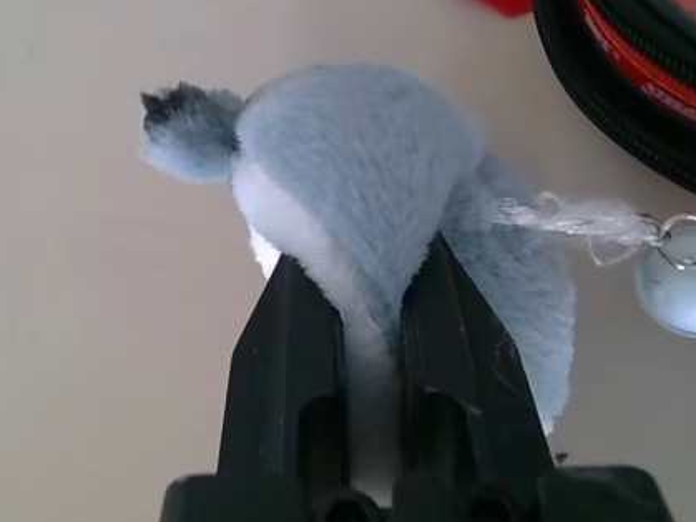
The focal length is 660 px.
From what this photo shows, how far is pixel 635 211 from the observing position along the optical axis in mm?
146

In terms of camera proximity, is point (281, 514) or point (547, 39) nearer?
point (281, 514)

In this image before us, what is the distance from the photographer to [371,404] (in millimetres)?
94

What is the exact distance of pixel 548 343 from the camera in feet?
0.379

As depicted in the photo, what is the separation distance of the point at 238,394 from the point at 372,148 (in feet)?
0.156

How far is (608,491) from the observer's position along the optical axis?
63mm

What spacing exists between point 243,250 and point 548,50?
0.093 metres

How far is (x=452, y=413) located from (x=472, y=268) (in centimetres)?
4.3

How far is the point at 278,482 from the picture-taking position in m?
0.065

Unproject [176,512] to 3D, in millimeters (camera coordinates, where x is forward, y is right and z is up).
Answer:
(62, -16, -23)

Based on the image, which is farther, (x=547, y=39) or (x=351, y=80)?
(x=547, y=39)

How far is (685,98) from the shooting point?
0.142m

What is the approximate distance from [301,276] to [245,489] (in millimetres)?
43

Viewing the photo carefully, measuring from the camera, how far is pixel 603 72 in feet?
0.520

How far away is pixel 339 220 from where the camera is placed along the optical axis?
101 mm

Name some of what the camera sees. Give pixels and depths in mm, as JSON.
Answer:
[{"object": "small grey plush charm", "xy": [361, 172], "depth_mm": 106}]

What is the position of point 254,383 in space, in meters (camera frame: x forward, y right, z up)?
(0.084, -0.012, -0.015)

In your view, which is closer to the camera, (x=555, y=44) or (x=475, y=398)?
(x=475, y=398)
